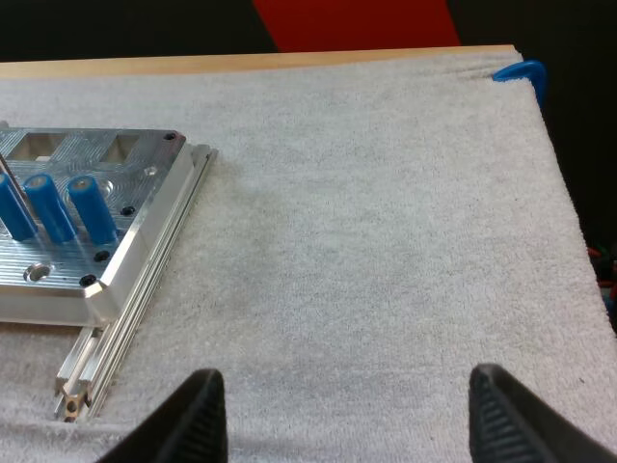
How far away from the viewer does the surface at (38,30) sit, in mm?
about 1017 millimeters
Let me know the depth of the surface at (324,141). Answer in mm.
about 570 millimeters
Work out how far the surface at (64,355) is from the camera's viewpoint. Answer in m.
about 0.41 meters
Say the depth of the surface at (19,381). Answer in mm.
about 394 millimeters
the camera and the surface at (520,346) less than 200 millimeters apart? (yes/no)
no
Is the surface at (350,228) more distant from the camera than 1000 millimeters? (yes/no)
no
